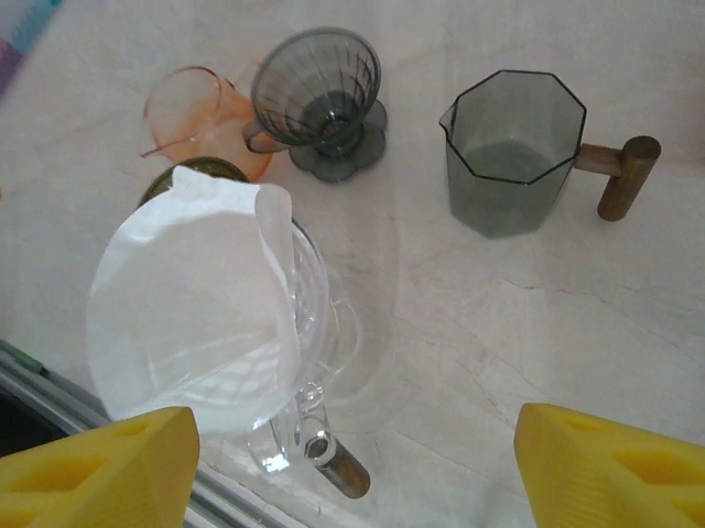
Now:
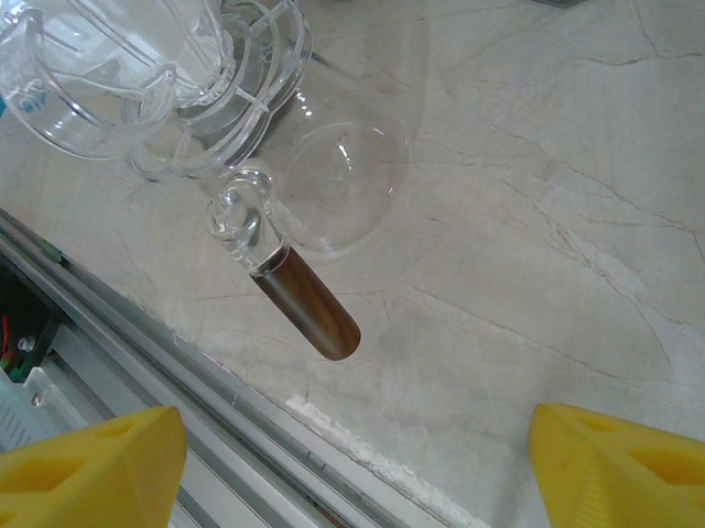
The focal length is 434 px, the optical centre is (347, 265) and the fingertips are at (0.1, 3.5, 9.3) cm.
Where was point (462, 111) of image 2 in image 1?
[424, 301]
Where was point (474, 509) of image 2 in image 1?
out of view
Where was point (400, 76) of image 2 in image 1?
[378, 263]
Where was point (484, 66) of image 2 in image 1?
[438, 269]
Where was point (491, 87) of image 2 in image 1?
[444, 286]
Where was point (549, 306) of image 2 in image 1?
[486, 450]
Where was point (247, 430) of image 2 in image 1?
out of view
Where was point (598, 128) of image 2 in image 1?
[512, 330]
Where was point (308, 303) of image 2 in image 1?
[349, 475]
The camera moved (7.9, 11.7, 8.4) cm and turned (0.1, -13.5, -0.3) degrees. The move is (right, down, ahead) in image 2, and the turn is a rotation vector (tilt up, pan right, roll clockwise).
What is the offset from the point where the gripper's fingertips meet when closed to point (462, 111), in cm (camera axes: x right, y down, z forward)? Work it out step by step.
Same point in image 1: (424, 301)
Lens distortion: small
With the camera's turn undone = (424, 301) rotated by (-0.1, 13.5, 0.3) degrees = (536, 305)
Disparity in y = 305 − 111 = 194 px
Pixels from centre = 305 − 265 = 40 px
Depth = (focal length × move down − pixels from centre × move ahead) ÷ disparity = (434 × 11.7 − 40 × 8.4) ÷ 194 = (5077.8 − 336) ÷ 194 = 4741.8 ÷ 194 = 24.4 cm
Right of the camera = (x − centre x) × depth ÷ focal length = (462 − 347) × 24.4 ÷ 434 = 6.5 cm
Down from the camera = (y − centre y) × depth ÷ focal length = (111 − 265) × 24.4 ÷ 434 = -8.7 cm
From the fingertips = (right, down, depth) − fingertips = (6.5, -8.7, 24.4) − (0.1, 3.5, 9.3) = (6.4, -12.2, 15.1) cm
Is that point where the fingertips would close? no
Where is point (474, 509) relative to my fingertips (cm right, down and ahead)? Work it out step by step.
Same point in image 1: out of view, so can't triangulate
Depth ≈ 18.9 cm
Right of the camera ≈ 5.6 cm
Down from the camera ≈ 10.8 cm
From the fingertips = (right, down, depth) − fingertips = (5.6, 10.8, 18.9) − (0.1, 3.5, 9.3) = (5.5, 7.3, 9.6) cm
Is that point where the fingertips would close? no
